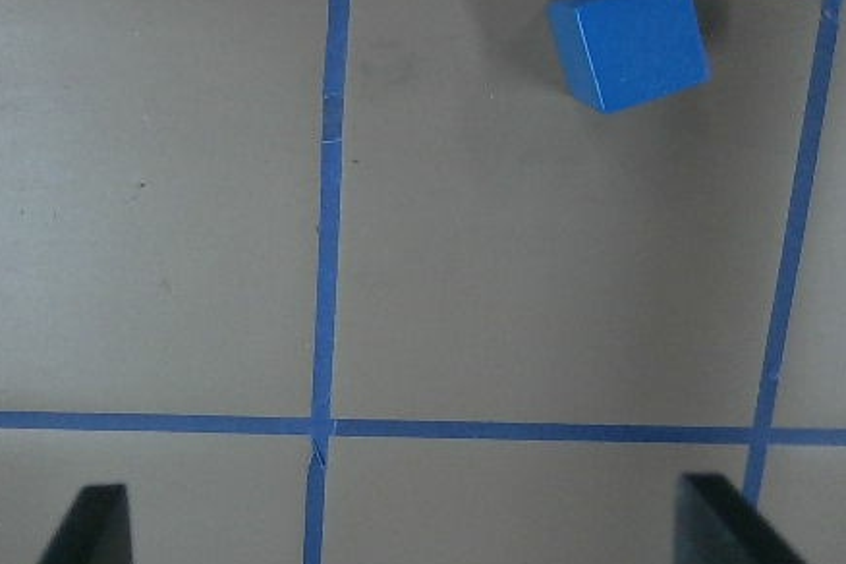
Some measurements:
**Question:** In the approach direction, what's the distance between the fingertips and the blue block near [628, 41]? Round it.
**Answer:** 9 inches.

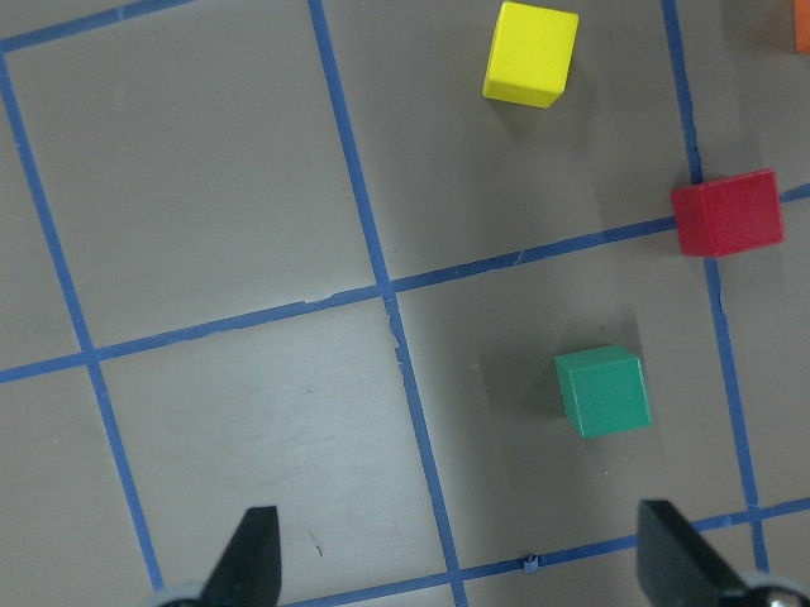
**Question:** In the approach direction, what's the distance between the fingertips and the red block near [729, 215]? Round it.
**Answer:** 10 inches.

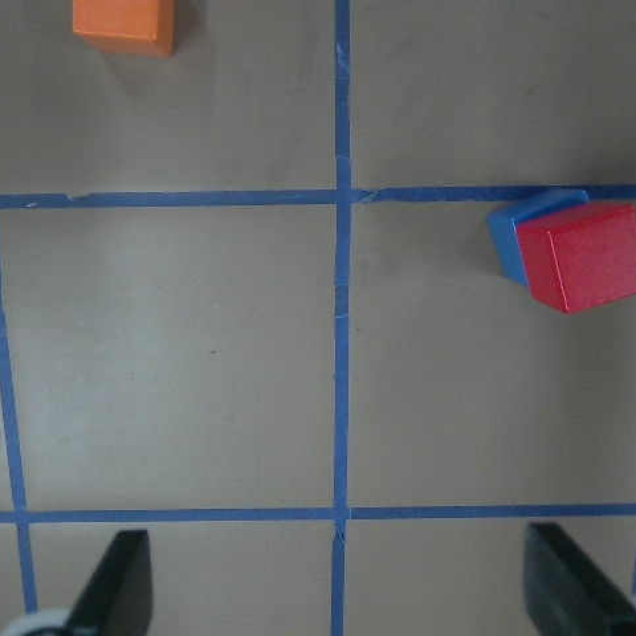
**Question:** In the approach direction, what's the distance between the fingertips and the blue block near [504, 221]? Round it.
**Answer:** 10 inches.

